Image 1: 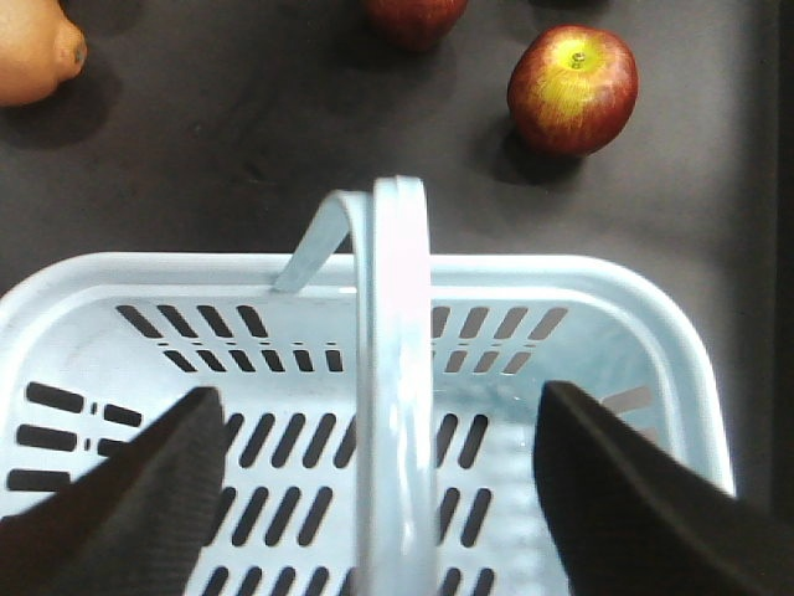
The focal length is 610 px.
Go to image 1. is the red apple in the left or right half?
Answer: right
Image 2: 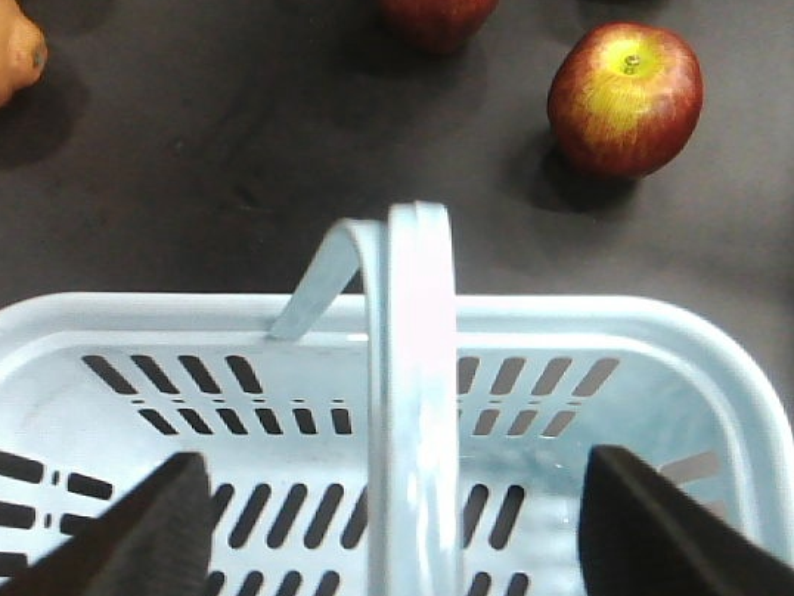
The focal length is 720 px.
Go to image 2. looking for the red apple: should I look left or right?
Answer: right
